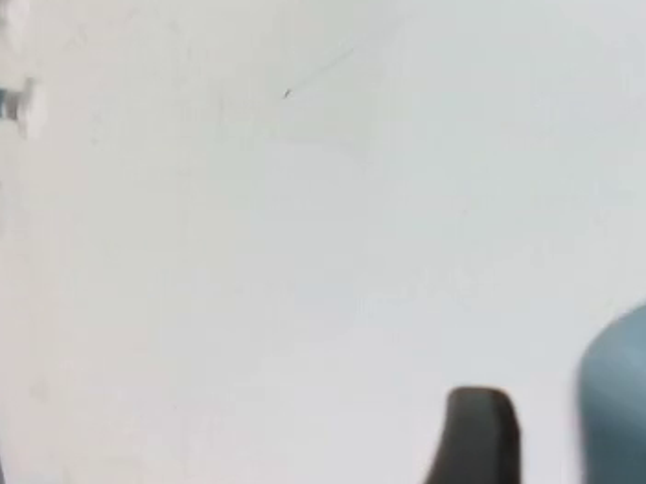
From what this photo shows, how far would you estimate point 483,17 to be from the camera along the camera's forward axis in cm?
33.0

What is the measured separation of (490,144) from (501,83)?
0.066ft

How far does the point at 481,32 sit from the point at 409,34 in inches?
0.85

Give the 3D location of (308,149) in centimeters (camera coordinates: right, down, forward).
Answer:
(-0.5, -2.9, 35.6)

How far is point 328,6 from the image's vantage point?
335mm

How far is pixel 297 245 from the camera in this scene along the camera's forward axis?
1.216 ft

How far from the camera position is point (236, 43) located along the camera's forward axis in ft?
1.129

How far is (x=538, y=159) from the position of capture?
0.346 metres

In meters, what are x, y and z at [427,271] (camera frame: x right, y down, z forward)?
(0.035, 0.010, 0.368)

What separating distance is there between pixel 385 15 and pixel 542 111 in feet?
0.185

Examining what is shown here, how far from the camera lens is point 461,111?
1.126ft

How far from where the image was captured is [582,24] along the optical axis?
327 millimetres

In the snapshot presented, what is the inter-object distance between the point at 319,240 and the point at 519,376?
8.4cm

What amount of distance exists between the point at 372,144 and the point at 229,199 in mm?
51

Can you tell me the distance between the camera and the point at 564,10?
12.84 inches

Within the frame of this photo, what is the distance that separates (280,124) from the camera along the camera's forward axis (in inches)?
13.91

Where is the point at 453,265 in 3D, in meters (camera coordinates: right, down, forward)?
(0.043, 0.008, 0.366)
